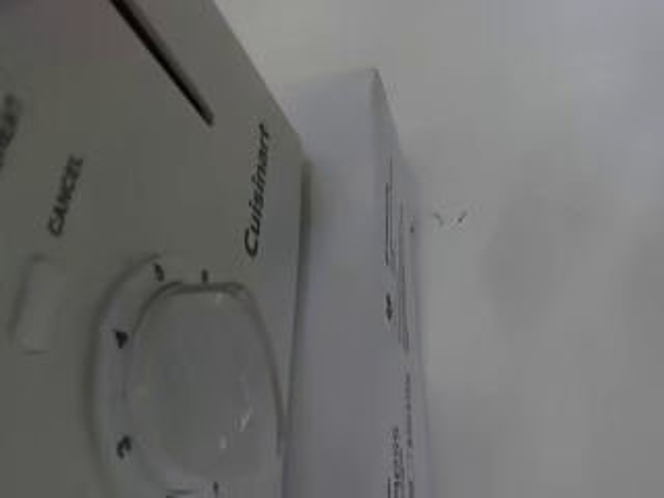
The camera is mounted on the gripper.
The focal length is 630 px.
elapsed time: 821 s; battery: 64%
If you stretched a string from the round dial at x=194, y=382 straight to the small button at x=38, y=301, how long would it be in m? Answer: 0.033 metres
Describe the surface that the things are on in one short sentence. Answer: They are on a plain, pale, whitish surface.
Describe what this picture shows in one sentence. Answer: A close, blurry view shows the front of a light-coloured Cuisinart appliance with a numbered dial and a cancel button, next to a white box-like object with dark printing.
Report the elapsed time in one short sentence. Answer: The elapsed time is 821 s.
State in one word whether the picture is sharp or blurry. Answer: Blurry
